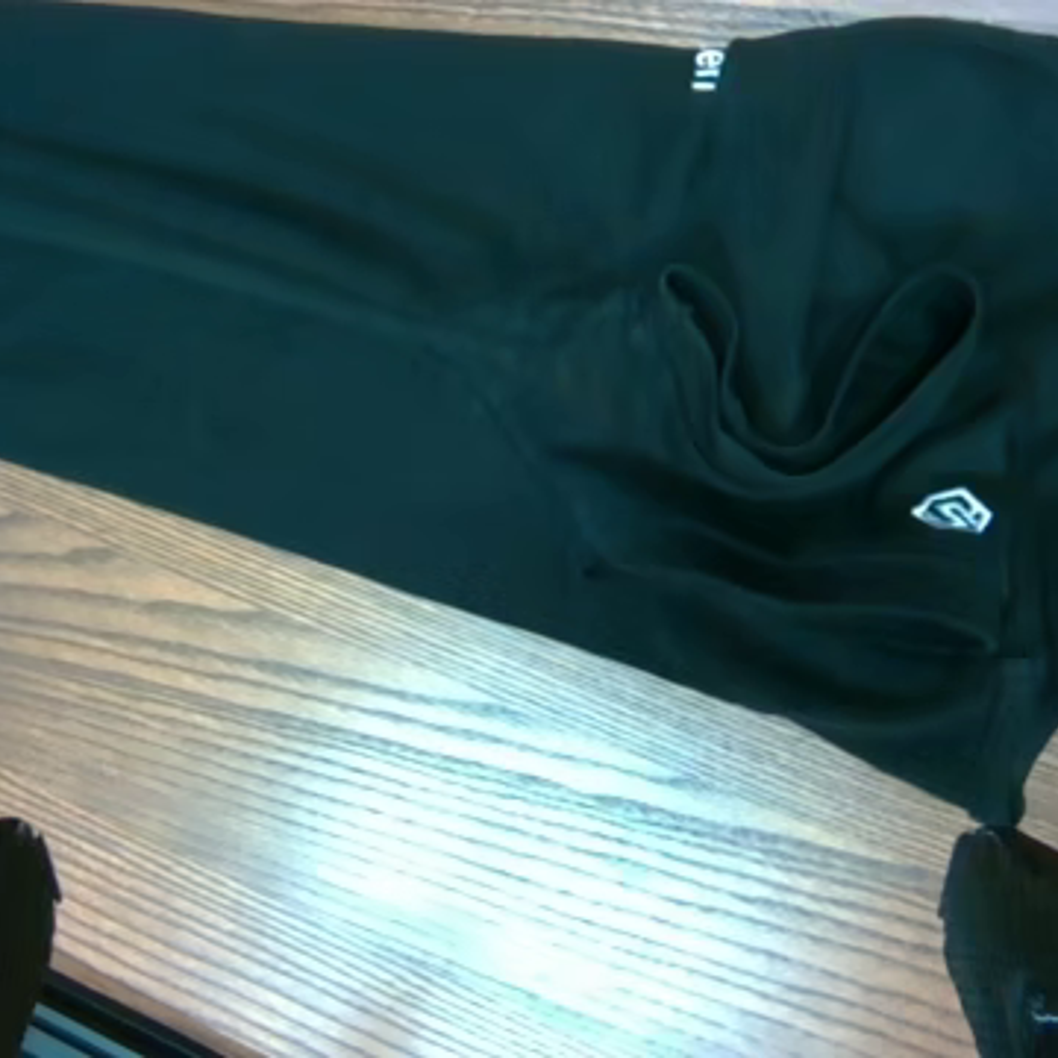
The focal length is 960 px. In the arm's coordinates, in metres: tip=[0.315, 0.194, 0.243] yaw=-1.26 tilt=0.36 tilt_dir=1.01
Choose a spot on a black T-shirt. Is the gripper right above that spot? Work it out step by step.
Black T-shirt: at (639, 339)
Where the gripper would land: (662, 527)
Error right in the picture ≈ -0.010 m
Error up in the picture ≈ 0.062 m
Picture right, in the arm's axes = (cos(yaw), sin(yaw)) = (cos(-1.26), sin(-1.26)) = (0.306, -0.952)
Picture up, in the arm's axes = (-sin(yaw), cos(yaw)) = (0.952, 0.306)
Move = error right × picture right + error up × picture up = -0.010 × (0.306, -0.952) + 0.062 × (0.952, 0.306) = (0.056, 0.028) m
Target = tip + move = (0.315, 0.194) + (0.056, 0.028) = (0.371, 0.222) m
Length of the move = √(0.056² + 0.028²) = 0.063 m
Lined up (within 0.02 m)? 0.063 ≥ 0.02, so no
